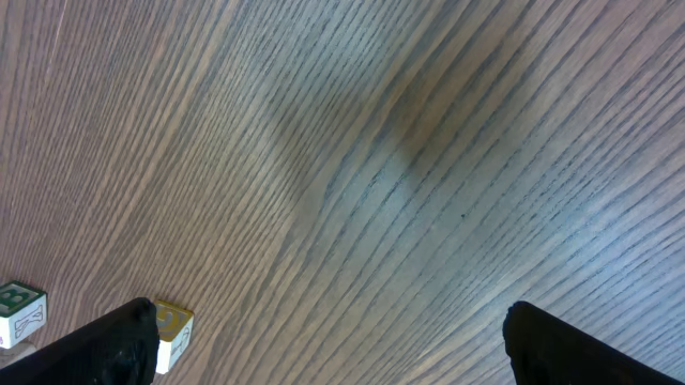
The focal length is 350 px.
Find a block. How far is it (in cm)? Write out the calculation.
Pixel: (23, 298)
Opposite edges: (23, 285), (23, 338)
Size in the image = 338 − 285 = 53 px
Actual size ≈ 3.9 cm
Depth = focal length × actual size ÷ size in the image = 350 × 3.9 ÷ 53 = 25.8 cm
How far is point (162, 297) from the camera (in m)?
0.250
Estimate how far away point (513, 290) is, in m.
0.204
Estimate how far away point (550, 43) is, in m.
0.159
